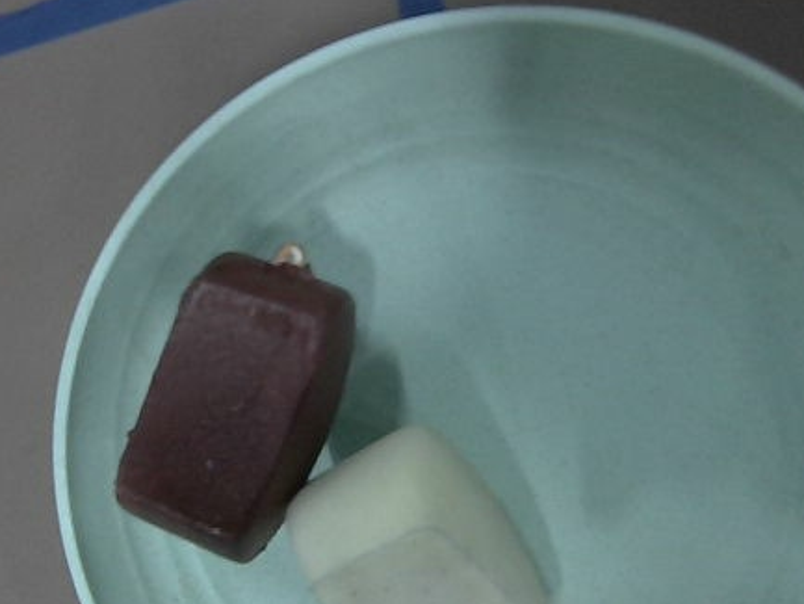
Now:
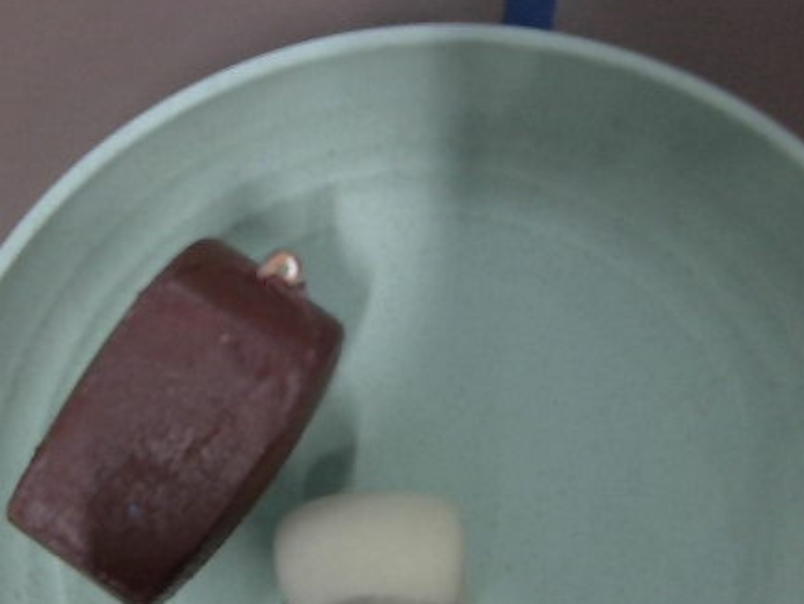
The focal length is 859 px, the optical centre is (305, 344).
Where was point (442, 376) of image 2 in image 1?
[453, 318]
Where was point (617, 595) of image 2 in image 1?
[668, 456]
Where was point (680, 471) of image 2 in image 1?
[685, 332]
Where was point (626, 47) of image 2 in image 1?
out of view
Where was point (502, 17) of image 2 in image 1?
[403, 9]
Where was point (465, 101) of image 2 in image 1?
[386, 91]
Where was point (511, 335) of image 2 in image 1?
[499, 265]
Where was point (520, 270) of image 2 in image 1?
[487, 209]
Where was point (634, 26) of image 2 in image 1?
out of view
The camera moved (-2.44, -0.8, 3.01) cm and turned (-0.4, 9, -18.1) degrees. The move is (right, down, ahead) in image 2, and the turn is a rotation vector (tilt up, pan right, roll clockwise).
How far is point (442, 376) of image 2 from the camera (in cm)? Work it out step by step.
Same point in image 1: (453, 318)
Lens distortion: small
With the camera's turn undone = (453, 318) rotated by (0.4, -9, 18.1) degrees = (320, 338)
Shift in x = 320 − 442 = -122 px
Pixels from centre = 320 − 305 = 15 px
Depth = (focal length × move right − pixels from centre × move ahead) ÷ shift = (859 × (-2.44) − 15 × 3.01) ÷ (-122) = (-2095.96 − 45.15) ÷ (-122) = -2141.11 ÷ (-122) = 17.6 cm
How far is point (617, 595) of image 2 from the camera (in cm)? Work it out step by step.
Same point in image 1: (668, 456)
Lens distortion: small
With the camera's turn undone = (668, 456) rotated by (0.4, -9, 18.1) degrees = (471, 526)
Shift in x = 471 − 617 = -146 px
Pixels from centre = 471 − 305 = 166 px
Depth = (focal length × move right − pixels from centre × move ahead) ÷ shift = (859 × (-2.44) − 166 × 3.01) ÷ (-146) = (-2095.96 − 499.66) ÷ (-146) = -2595.62 ÷ (-146) = 17.8 cm
